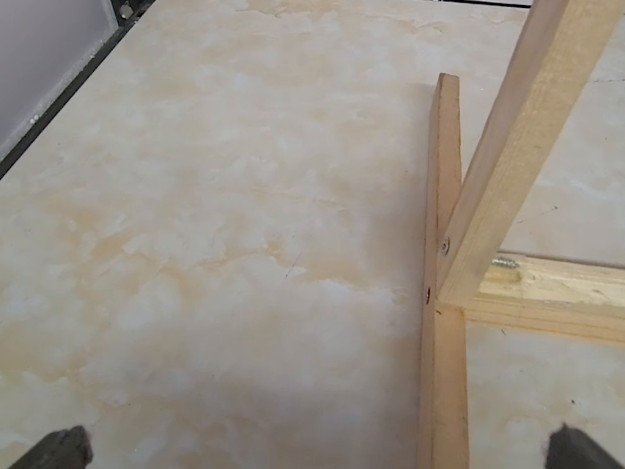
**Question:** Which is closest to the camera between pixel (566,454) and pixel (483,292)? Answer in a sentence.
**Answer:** Looking at pixel (566,454) and pixel (483,292), what sits nearer the lens is pixel (566,454).

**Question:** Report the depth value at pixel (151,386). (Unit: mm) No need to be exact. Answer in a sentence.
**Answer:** Looking through the camera, pixel (151,386) is about 194 mm away.

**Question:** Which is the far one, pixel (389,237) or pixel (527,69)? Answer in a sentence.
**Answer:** Of pixel (389,237) and pixel (527,69), the more remote from the camera is pixel (389,237).

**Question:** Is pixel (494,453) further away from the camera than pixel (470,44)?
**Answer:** Nope.

